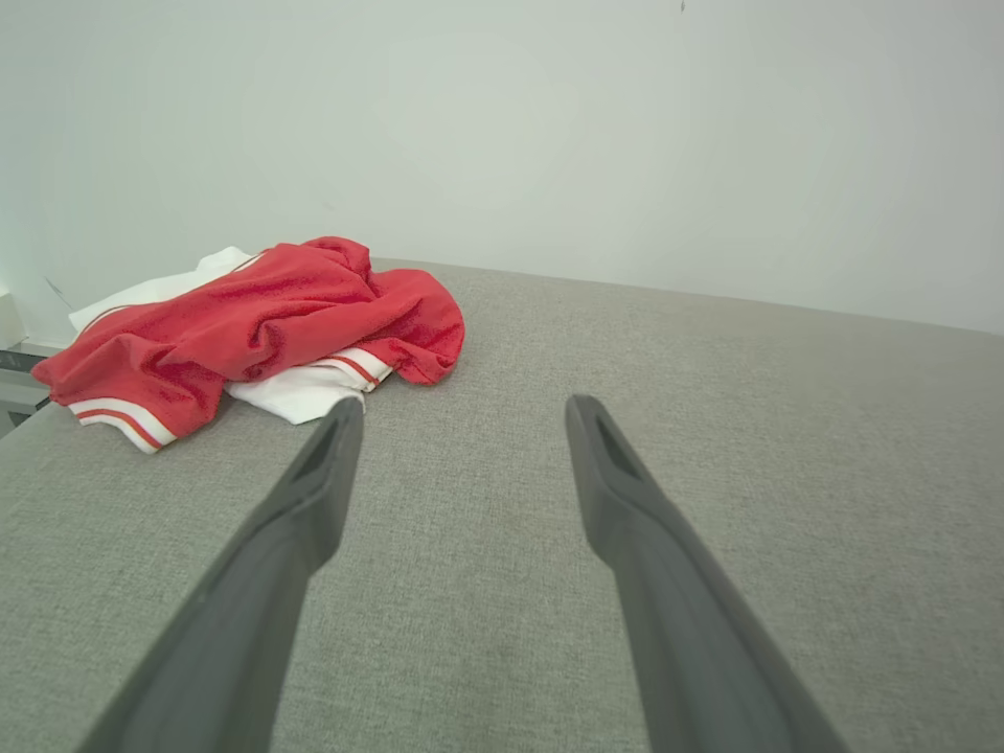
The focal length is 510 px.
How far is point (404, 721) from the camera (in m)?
0.172
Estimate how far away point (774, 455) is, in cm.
26.3
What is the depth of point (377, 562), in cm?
21.4
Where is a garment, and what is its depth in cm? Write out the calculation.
Position in the image: (300, 306)
Endpoints: (50, 389), (447, 291)
Apparent span = √((447 - 50)² + (389 - 291)²) = 409 px
True span ≈ 23.0 cm
Distance from the camera = focal length · true span / apparent span = 510 · 23.0 / 409 = 28.7 cm
